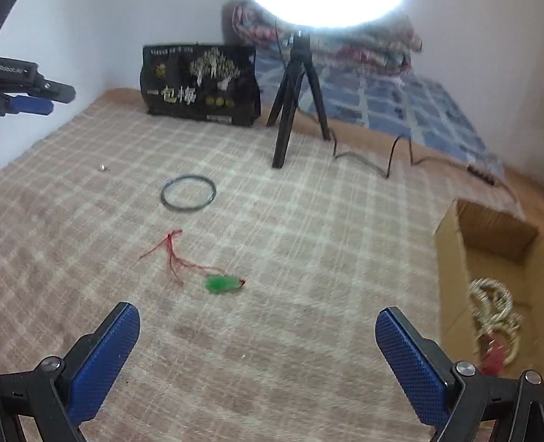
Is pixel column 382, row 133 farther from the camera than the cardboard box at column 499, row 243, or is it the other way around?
pixel column 382, row 133
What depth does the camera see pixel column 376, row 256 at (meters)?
0.297
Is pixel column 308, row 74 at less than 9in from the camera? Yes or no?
No.
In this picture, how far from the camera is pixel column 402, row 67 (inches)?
35.8
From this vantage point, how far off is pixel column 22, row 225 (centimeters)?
27.4
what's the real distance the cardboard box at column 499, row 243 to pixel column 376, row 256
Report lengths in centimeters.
19.1
